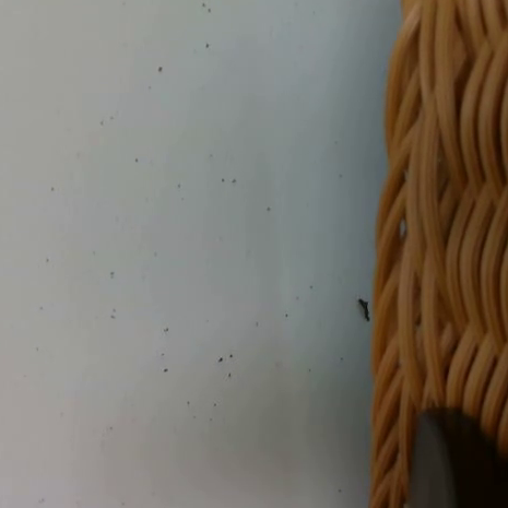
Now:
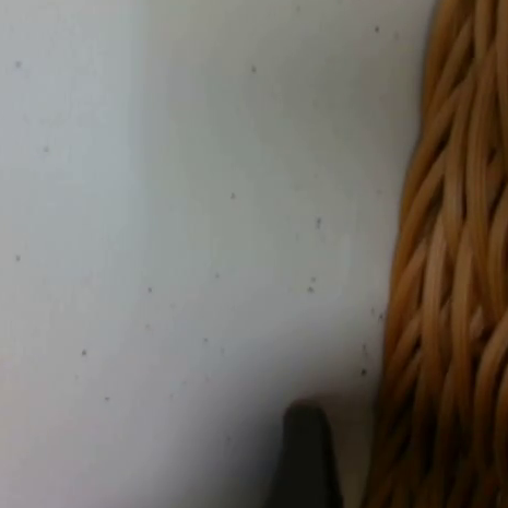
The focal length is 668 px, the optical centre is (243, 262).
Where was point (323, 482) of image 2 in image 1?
on the gripper
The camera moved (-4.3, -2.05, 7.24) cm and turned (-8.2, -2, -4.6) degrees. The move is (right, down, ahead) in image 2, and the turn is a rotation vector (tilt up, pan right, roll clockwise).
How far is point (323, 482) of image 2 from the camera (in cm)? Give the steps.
In image 1: it moves with the camera, so can't triangulate
Depth by eye ≈ 8.8 cm
